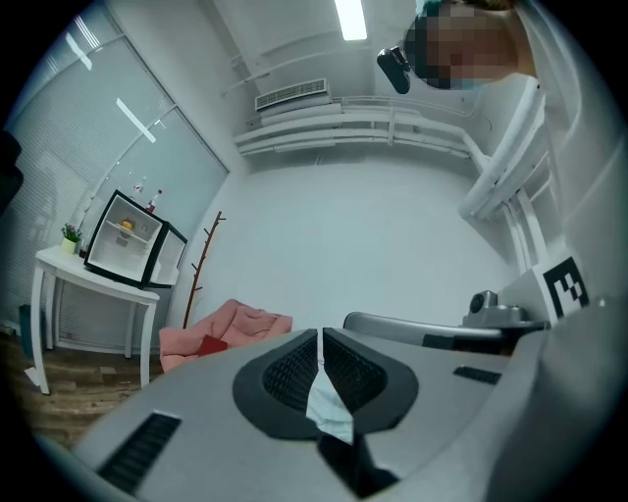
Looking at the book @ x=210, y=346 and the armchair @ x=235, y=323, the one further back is the armchair.
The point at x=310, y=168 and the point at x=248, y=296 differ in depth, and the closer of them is the point at x=248, y=296.
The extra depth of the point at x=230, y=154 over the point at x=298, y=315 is 0.54 m.
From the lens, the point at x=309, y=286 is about 1.15 m away.
